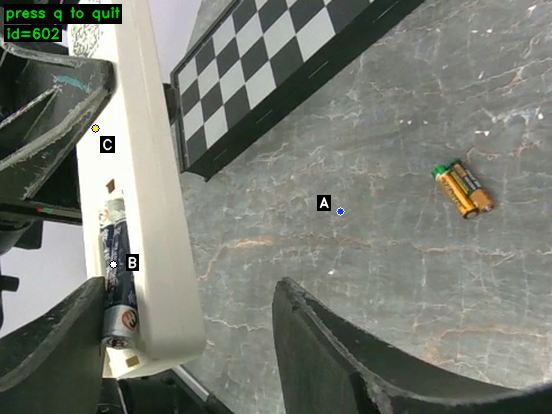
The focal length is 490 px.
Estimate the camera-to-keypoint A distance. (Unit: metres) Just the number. 0.423
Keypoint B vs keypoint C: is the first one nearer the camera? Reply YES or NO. YES
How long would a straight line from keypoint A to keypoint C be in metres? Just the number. 0.285
